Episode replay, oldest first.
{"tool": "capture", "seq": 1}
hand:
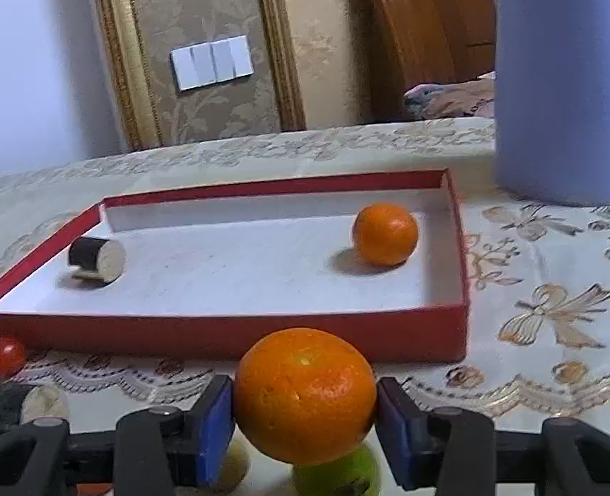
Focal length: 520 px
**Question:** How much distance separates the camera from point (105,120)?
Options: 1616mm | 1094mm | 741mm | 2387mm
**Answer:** 1094mm

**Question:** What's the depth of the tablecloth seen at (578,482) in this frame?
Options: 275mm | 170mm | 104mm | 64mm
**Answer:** 64mm

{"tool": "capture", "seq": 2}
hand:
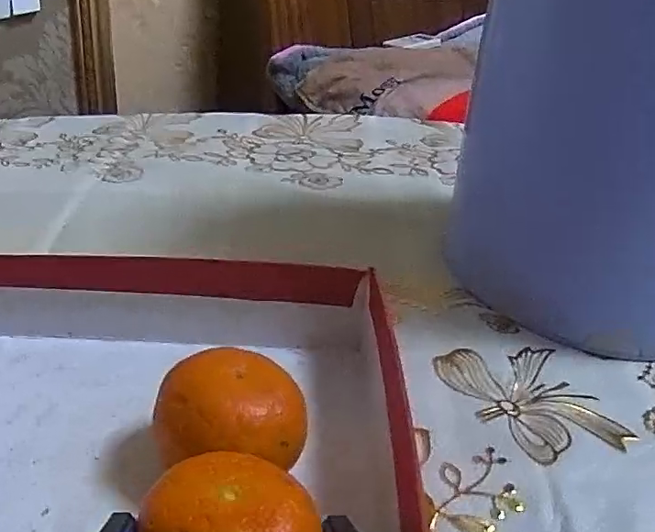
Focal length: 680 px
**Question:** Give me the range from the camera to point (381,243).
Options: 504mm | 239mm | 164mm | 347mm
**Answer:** 347mm

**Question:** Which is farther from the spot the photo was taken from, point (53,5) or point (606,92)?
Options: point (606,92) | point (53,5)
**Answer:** point (53,5)

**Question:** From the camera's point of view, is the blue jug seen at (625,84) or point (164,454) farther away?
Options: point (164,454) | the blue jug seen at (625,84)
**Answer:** the blue jug seen at (625,84)

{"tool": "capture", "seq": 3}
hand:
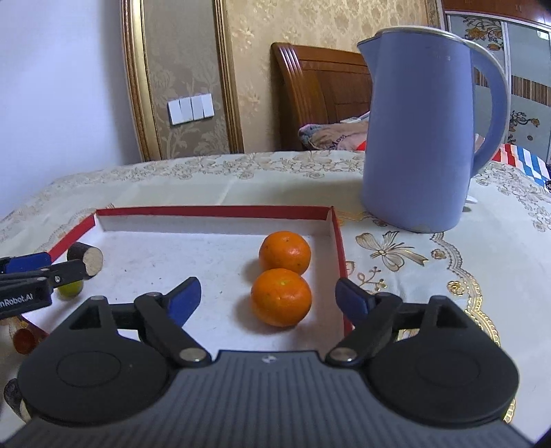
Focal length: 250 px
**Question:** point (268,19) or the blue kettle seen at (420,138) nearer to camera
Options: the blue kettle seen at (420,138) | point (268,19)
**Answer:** the blue kettle seen at (420,138)

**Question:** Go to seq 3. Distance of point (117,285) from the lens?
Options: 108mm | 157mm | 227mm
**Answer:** 227mm

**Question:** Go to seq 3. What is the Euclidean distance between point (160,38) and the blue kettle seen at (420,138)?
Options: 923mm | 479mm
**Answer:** 923mm

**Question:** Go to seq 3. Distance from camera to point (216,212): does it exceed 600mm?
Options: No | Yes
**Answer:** No

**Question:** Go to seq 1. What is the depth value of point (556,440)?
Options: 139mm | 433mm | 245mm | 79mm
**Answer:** 79mm

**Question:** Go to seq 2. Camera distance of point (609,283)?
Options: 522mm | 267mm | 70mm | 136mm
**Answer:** 267mm

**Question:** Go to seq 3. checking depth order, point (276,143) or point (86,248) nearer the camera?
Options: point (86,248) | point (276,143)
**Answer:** point (86,248)

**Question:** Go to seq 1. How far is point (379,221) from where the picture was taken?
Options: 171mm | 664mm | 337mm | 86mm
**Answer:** 337mm

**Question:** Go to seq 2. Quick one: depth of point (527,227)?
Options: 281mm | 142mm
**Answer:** 281mm

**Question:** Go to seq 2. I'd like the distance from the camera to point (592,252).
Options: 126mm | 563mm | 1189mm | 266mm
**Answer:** 266mm

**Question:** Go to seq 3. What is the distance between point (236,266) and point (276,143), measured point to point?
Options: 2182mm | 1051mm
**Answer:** 1051mm

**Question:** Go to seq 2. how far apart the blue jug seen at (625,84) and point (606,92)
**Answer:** 8mm

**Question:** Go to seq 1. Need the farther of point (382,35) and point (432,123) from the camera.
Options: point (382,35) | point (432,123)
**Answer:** point (382,35)

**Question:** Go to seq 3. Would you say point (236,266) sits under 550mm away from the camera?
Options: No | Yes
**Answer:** Yes

